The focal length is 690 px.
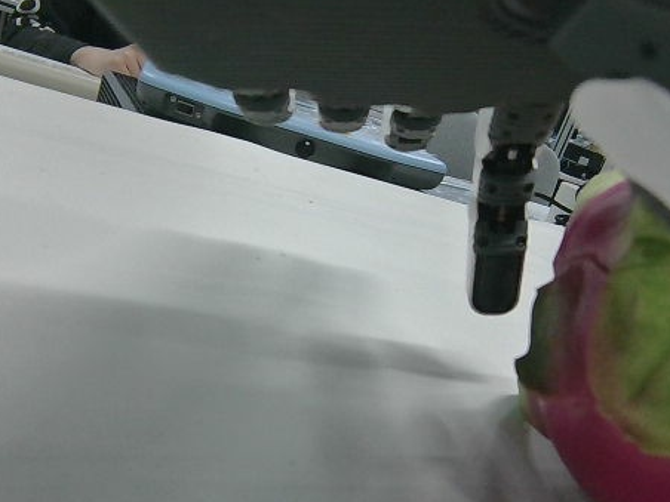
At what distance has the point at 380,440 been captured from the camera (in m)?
0.189

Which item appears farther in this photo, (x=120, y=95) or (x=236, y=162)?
(x=120, y=95)

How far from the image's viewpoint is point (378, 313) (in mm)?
281

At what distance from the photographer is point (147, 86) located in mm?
585

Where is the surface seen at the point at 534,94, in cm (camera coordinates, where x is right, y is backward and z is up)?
(2.8, -9.5, 2.2)

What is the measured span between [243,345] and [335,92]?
131 mm

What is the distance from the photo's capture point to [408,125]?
186 millimetres

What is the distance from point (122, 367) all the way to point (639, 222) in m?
0.129

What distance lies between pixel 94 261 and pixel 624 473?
0.577ft

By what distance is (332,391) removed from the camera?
0.206 metres

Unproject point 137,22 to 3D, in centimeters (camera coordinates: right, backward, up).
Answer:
(-2.4, -8.5, 2.8)

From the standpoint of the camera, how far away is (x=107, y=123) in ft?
1.398

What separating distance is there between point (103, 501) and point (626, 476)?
4.29 inches

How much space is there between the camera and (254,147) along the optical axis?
1.688 feet

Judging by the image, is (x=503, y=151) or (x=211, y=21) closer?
(x=211, y=21)

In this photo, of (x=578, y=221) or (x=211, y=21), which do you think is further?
(x=578, y=221)

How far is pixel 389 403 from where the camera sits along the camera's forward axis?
21.1 cm

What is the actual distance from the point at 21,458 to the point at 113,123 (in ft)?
1.071

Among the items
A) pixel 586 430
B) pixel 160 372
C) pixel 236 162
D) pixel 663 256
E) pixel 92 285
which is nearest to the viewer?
pixel 663 256

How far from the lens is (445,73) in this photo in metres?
0.092

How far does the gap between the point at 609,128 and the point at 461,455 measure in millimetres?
132

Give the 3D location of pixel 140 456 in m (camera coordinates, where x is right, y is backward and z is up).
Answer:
(-0.042, -0.149, -0.045)

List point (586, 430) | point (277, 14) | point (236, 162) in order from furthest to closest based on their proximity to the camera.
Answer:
1. point (236, 162)
2. point (586, 430)
3. point (277, 14)
